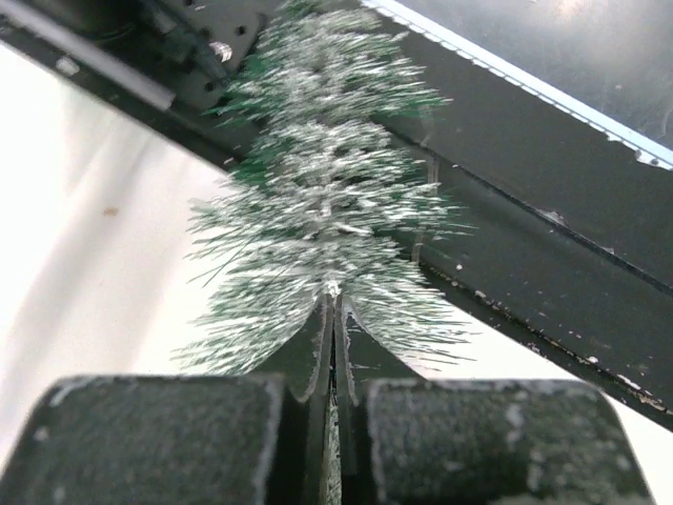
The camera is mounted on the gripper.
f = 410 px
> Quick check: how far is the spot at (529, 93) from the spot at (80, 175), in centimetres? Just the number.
30
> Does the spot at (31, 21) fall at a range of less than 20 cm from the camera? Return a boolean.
false
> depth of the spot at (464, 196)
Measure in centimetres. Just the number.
25
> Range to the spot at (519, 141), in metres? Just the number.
0.24
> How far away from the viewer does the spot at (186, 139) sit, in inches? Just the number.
11
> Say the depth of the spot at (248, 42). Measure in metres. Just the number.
0.26
